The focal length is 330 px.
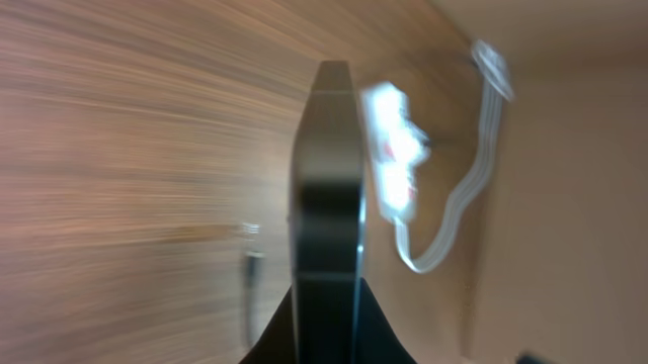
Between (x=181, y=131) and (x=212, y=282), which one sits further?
(x=212, y=282)

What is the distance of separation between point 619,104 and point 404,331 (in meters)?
0.701

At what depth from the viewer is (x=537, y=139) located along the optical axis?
0.843 m

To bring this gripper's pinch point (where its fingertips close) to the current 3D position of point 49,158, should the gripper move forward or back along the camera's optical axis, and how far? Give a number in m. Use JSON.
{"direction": "forward", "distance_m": 0.128}

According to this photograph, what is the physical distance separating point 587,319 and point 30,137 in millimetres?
1025

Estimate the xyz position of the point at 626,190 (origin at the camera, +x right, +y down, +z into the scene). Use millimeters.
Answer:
(670, 16, 720)

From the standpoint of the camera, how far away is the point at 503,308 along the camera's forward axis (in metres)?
0.866

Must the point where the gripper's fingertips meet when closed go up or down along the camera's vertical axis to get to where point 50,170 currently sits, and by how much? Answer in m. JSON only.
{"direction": "up", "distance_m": 0.043}

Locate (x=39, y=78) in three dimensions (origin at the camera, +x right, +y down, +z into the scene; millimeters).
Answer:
(-188, -70, 215)

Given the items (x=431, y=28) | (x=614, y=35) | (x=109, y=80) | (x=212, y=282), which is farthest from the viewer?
(x=614, y=35)

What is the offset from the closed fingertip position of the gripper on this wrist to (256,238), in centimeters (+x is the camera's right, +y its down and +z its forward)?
(-7.2, 2.6, 26.0)

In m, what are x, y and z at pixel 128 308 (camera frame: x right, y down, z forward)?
(-0.163, 0.104, 0.269)

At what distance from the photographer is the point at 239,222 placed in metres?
0.337

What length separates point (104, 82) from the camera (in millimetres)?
241

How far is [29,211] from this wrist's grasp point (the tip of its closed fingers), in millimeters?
233

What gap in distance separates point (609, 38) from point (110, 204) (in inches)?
33.75

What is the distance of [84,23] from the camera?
0.228 metres

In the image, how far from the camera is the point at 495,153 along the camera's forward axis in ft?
2.927

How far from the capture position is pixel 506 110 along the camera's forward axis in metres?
0.899

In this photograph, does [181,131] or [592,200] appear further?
[592,200]

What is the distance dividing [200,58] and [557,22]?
0.643m

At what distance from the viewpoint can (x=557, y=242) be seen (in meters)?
0.799

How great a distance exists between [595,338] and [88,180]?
1001 mm

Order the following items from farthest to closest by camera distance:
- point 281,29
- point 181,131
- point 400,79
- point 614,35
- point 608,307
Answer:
1. point 608,307
2. point 614,35
3. point 400,79
4. point 281,29
5. point 181,131

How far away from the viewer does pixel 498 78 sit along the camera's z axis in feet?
2.655

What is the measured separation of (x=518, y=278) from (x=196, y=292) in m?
0.837

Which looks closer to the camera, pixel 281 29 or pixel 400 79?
pixel 281 29
